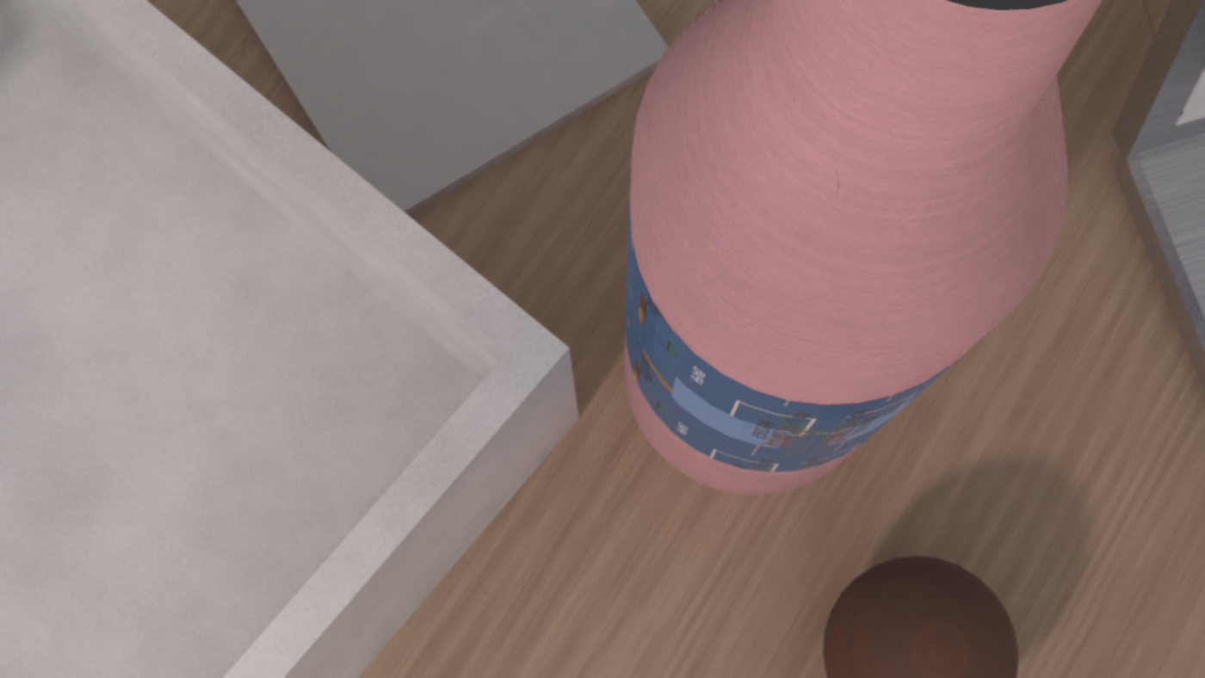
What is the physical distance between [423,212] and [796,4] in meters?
0.208

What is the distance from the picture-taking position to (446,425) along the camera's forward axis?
25.0 cm

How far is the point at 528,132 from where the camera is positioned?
0.337 m

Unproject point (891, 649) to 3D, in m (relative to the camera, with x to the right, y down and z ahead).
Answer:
(0.057, 0.061, 0.277)

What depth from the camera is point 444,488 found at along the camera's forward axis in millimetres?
247

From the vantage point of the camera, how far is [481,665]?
1.028 ft

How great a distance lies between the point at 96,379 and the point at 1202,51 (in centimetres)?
25.4

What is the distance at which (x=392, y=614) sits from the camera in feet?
0.959

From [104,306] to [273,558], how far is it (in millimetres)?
72

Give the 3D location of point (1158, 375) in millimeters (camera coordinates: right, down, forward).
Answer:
(129, 9, 327)

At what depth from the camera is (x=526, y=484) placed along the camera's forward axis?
1.057 feet

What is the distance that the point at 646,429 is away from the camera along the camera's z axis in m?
0.315

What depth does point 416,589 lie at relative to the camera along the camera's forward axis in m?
0.297

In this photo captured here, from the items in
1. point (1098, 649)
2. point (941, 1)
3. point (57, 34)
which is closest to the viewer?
point (941, 1)

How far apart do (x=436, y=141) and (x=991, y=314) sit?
182 millimetres

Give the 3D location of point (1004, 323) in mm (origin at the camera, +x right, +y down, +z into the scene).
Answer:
(94, -4, 330)

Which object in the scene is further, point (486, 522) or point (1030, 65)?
point (486, 522)

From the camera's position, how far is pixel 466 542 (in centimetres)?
31.1

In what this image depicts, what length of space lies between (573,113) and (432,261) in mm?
96

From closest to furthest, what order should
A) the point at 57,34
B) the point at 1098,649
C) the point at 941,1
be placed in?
the point at 941,1, the point at 1098,649, the point at 57,34

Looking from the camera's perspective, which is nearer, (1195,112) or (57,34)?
(1195,112)

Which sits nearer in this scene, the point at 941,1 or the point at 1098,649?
the point at 941,1

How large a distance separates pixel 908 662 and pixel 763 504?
5.7 centimetres
